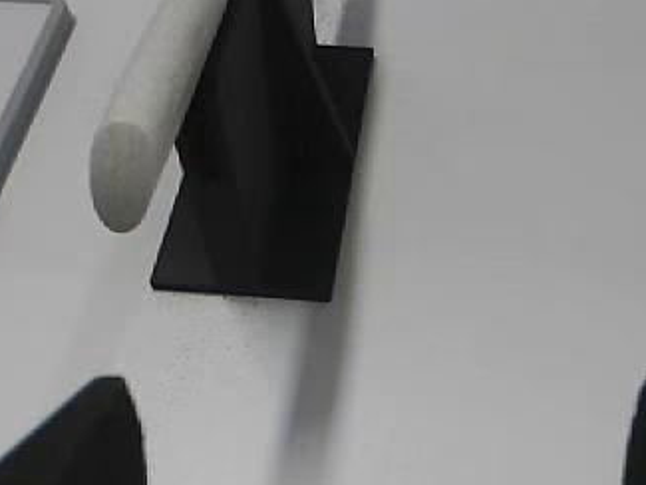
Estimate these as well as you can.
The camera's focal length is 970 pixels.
pixel (358, 48) depth value = 50.3 centimetres.
measured depth of pixel (374, 233) = 43.4 centimetres.
pixel (466, 102) z-depth = 47.8 centimetres.
distance camera to pixel (336, 221) = 43.5 centimetres.
farther from camera (pixel (478, 436) vs pixel (412, 8)) = Pixel (412, 8).
pixel (38, 94) camera range = 50.5 centimetres.
d(pixel (412, 8), pixel (336, 221)) = 15.1 centimetres.
